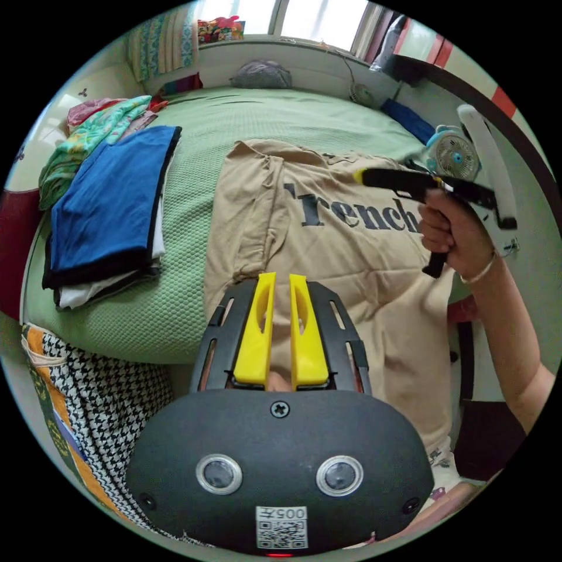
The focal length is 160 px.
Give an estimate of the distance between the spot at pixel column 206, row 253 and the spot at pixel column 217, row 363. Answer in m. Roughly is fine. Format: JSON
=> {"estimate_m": 0.19}
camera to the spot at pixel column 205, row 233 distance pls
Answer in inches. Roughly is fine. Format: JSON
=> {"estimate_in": 9}
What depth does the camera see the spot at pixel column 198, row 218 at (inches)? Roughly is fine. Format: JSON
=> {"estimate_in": 9}
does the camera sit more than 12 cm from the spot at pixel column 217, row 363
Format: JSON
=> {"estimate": false}
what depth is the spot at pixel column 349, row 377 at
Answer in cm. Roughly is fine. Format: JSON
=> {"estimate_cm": 6}
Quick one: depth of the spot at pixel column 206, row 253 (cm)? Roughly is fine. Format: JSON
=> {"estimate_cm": 22}
